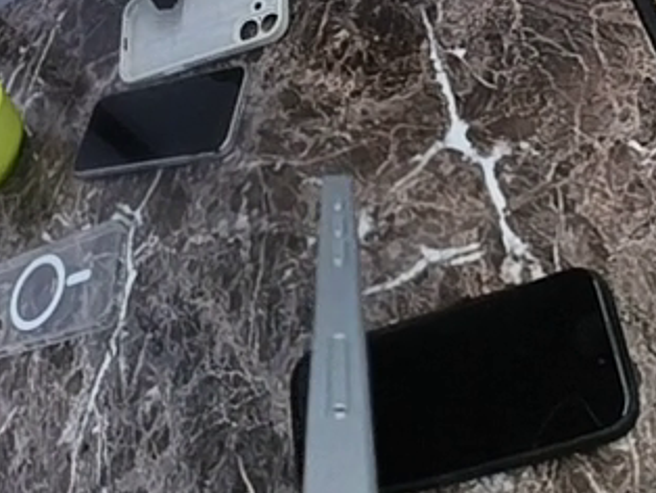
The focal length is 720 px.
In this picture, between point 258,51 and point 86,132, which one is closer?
point 258,51

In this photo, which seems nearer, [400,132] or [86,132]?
[400,132]

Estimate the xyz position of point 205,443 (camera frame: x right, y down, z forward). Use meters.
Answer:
(-0.062, 0.102, 0.355)

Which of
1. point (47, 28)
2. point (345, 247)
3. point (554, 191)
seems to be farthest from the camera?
point (47, 28)

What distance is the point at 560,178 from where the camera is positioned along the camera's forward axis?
32.3 cm

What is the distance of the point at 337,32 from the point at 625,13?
0.602 feet

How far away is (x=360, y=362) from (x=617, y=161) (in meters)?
0.260

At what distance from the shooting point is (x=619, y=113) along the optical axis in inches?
12.64

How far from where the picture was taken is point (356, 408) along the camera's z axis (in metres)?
0.083

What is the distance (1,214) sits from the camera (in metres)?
0.549

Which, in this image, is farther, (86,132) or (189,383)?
(86,132)

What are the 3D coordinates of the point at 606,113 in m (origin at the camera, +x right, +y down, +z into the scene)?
(0.135, -0.062, 0.325)

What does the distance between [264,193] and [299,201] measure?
0.026 metres

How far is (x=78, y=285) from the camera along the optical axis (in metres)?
0.454

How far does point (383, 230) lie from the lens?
0.361 m

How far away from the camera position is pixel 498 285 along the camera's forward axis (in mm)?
317

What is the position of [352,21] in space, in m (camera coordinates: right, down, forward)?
(0.015, -0.143, 0.442)

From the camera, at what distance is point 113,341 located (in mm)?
419

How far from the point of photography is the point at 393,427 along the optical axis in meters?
0.299

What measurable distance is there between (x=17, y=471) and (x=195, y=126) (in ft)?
0.827

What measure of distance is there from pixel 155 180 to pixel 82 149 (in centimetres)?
8.8

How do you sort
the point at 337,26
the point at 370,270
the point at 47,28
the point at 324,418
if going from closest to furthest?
the point at 324,418 < the point at 370,270 < the point at 337,26 < the point at 47,28

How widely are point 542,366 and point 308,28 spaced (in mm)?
286
